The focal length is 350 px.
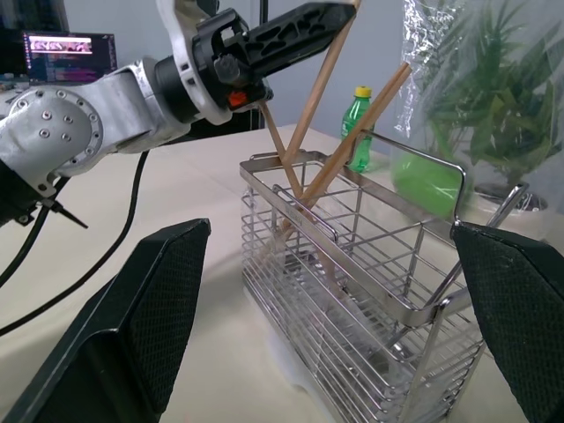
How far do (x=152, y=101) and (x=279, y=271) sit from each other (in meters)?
0.164

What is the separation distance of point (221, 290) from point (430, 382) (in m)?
0.224

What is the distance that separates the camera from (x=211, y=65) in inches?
8.33

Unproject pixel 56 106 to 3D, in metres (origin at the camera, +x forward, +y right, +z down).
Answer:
(0.211, -0.136, -0.064)

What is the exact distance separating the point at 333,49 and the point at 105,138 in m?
0.156

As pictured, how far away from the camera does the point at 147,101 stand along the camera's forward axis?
0.230 metres

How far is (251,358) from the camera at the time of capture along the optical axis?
293mm

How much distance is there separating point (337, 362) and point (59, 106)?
258 mm

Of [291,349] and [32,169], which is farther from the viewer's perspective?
[291,349]

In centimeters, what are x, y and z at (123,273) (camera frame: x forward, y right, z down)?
(6.7, -3.0, 1.2)

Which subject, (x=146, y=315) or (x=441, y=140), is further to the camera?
(x=441, y=140)

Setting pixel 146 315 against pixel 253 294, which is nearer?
pixel 146 315

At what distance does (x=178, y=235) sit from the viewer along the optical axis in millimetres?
82

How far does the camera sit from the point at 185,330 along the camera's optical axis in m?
0.079

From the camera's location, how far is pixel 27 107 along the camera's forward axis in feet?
0.678

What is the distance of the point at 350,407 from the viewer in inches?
9.46

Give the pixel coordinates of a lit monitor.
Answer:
(68,45)

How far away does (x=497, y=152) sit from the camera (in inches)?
15.03
